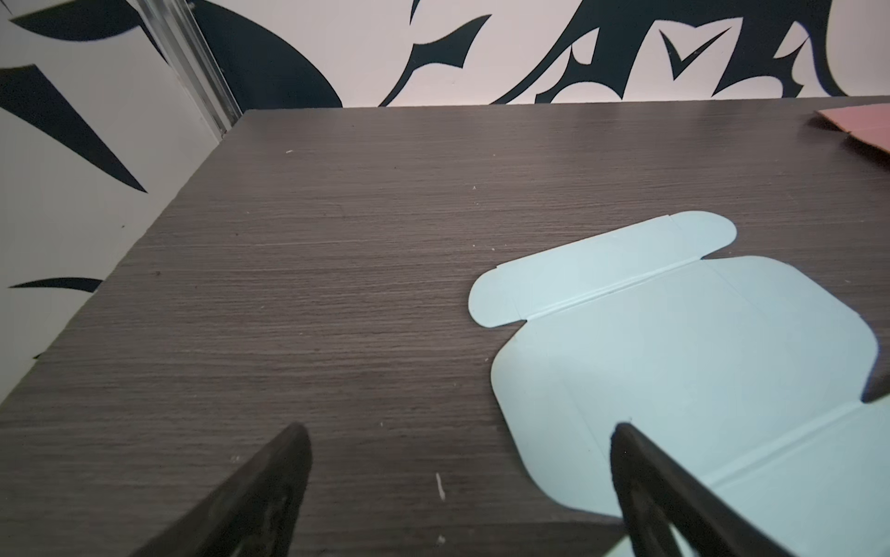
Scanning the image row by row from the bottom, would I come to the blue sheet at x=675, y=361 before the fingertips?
No.

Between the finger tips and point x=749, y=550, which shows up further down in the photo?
Point x=749, y=550.

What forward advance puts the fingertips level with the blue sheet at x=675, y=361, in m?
About 0.074 metres.

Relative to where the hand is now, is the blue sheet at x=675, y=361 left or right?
right

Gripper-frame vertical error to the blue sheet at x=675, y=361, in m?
Down by 0.039 metres.

